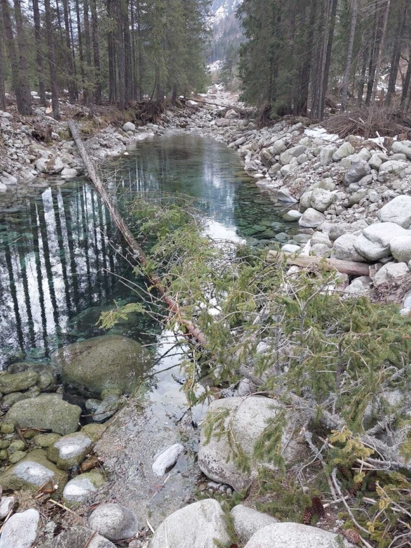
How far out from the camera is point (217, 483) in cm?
311

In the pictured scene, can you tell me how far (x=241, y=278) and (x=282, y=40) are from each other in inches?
826

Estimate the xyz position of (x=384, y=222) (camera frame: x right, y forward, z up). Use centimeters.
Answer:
(320, 677, 93)

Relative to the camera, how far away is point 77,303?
609 cm

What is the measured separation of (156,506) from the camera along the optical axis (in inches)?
117

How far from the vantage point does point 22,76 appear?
631 inches

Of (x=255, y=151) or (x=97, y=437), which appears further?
(x=255, y=151)

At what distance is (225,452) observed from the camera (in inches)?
123

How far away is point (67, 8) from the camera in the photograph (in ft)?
75.7

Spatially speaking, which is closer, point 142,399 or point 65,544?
point 65,544

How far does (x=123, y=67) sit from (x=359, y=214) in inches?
833

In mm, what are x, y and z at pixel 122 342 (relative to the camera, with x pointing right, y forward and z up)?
(-1090, 5003, -897)

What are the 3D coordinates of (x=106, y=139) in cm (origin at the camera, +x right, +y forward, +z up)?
(-509, 1953, 695)

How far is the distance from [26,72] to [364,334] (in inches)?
726

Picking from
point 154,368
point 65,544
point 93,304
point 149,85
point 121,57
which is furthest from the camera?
point 149,85

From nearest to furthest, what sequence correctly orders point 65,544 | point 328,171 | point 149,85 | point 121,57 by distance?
point 65,544 → point 328,171 → point 121,57 → point 149,85

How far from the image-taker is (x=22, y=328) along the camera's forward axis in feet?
17.8

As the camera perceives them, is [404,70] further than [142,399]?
Yes

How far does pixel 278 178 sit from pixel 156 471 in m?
11.9

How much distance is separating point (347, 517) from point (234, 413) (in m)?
0.89

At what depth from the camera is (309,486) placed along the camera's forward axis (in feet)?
7.92

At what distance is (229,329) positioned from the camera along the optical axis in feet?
11.5

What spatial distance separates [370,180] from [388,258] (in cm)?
479
